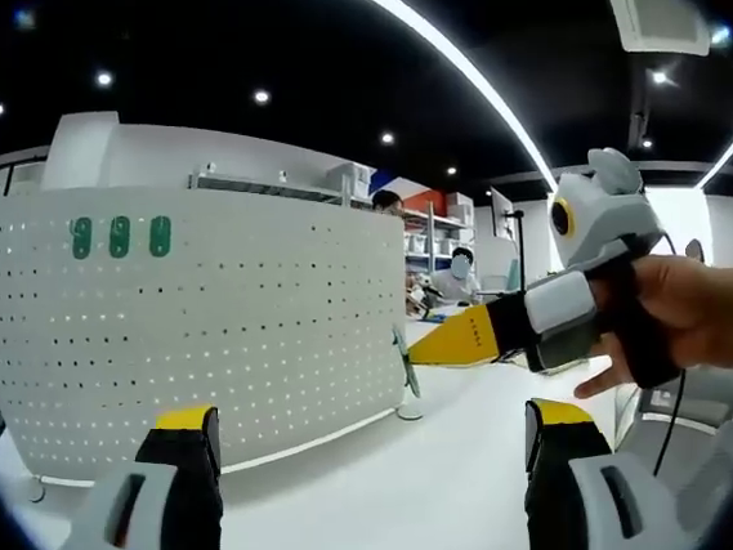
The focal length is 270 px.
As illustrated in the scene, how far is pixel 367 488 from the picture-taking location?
26.7 cm

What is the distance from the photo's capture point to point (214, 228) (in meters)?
0.281

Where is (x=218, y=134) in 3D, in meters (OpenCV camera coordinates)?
(-1.602, -1.525, 2.350)

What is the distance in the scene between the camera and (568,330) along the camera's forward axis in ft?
0.336

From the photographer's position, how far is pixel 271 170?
2.818 metres

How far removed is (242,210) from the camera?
30.4cm

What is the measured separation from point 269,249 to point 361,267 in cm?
15.4

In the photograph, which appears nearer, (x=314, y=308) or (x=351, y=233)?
(x=314, y=308)

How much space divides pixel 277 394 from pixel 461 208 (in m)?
5.020

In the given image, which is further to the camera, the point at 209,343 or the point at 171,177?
the point at 171,177

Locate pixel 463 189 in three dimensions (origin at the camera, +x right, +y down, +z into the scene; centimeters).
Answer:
(196.2, -173.9, 513.0)

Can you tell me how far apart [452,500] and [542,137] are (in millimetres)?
4395

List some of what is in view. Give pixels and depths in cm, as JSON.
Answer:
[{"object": "white pegboard", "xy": [208, 313], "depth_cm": 27.7}, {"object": "counter", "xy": [388, 506], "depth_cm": 23.2}]

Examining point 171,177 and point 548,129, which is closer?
point 171,177

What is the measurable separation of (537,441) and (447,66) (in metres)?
3.026

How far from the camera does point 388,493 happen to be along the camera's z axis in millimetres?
255

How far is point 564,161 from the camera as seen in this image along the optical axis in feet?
11.564

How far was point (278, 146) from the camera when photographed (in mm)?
2874
